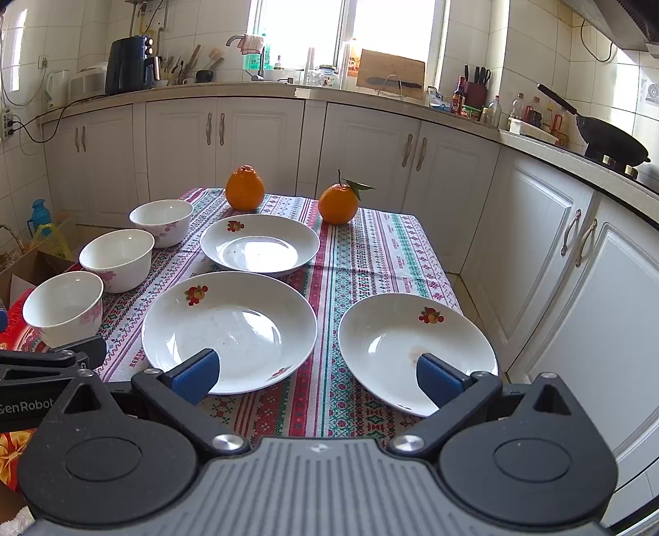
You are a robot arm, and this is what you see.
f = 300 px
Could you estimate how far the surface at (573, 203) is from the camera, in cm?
The depth is 61.3 centimeters.
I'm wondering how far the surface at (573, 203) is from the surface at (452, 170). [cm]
61.2 centimeters or so.
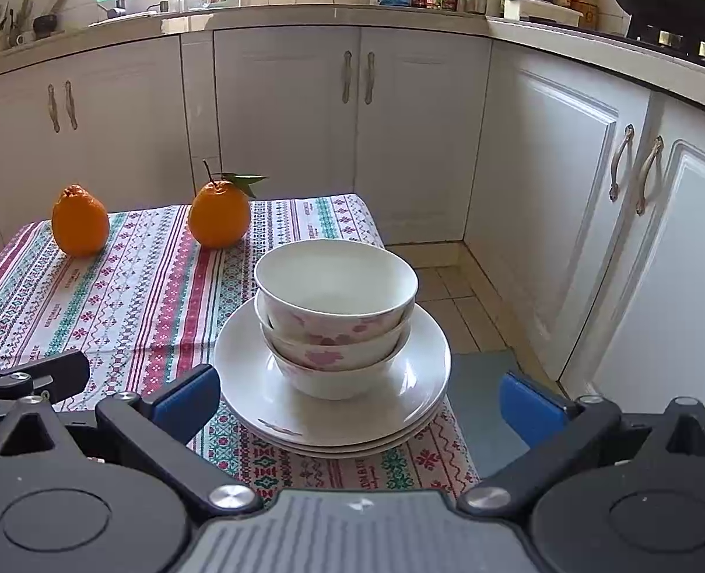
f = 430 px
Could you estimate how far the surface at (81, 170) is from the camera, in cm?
The depth is 105.6 centimeters.
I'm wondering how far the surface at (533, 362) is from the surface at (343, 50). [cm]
93.6 centimeters or so.
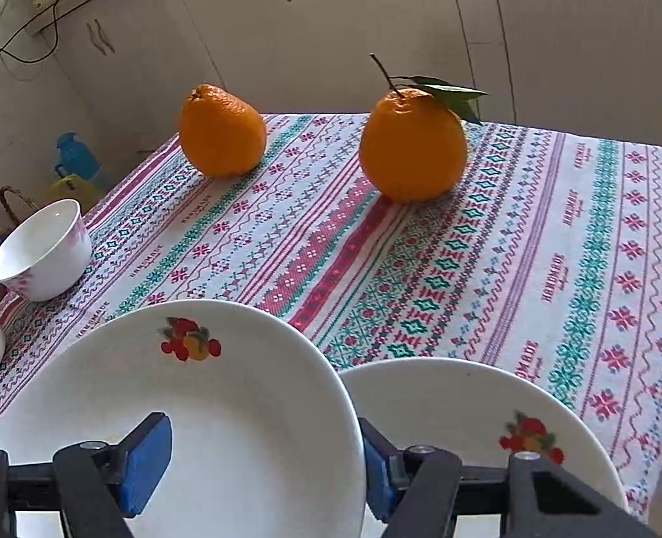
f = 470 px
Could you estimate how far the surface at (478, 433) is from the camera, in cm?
The depth is 18.0 centimeters.
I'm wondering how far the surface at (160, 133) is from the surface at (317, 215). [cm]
148.7 centimeters or so.
